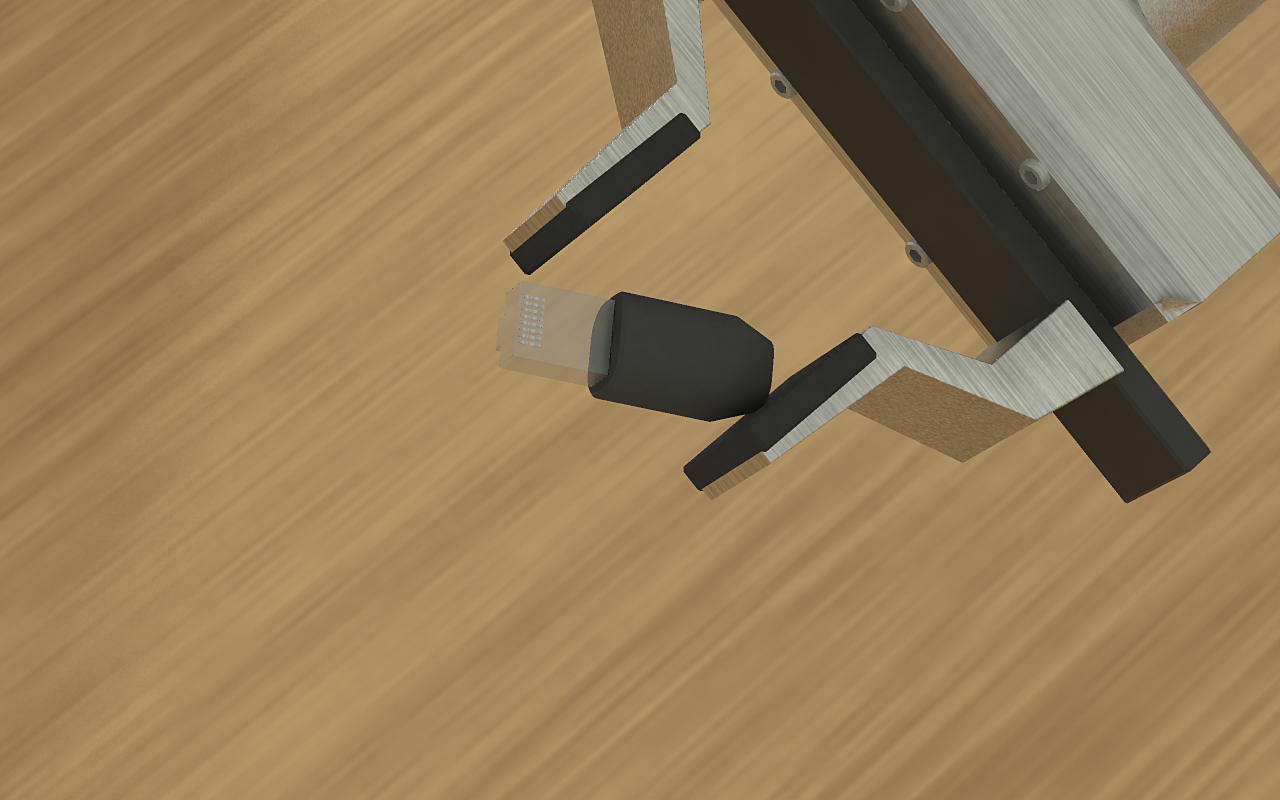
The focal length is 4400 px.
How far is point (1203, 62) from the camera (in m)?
0.829
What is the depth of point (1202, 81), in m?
0.826
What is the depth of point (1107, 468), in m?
0.679
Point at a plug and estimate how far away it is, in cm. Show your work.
Pixel: (637, 350)
Edges: (498, 321), (771, 378)
Size in the image = √((771 - 498)² + (378 - 321)²) = 279 px
Real size ≈ 4.1 cm
Depth = focal length · real size / size in the image = 4400 · 4.1 / 279 = 64.7 cm
